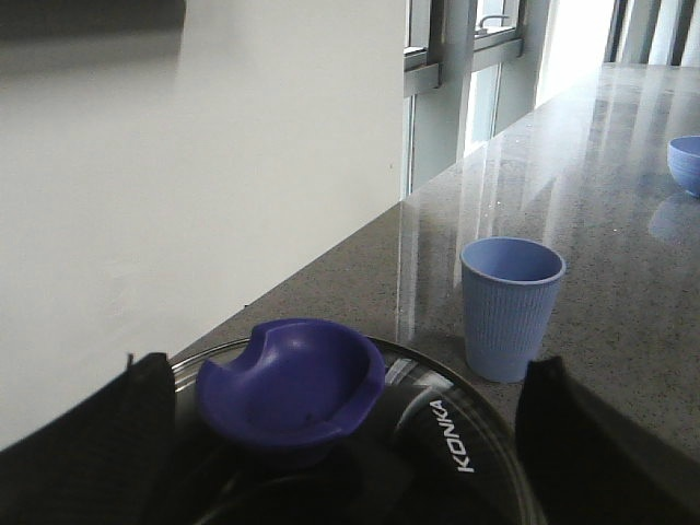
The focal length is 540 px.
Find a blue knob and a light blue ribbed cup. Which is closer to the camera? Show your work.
Blue knob: at (290, 384), depth ~ 18.3 cm
Light blue ribbed cup: at (509, 306), depth ~ 42.7 cm
Compare the depths: 18.3 < 42.7
Closer to the camera: blue knob
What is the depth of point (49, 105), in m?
0.359
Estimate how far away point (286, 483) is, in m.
0.183
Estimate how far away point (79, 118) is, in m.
0.377
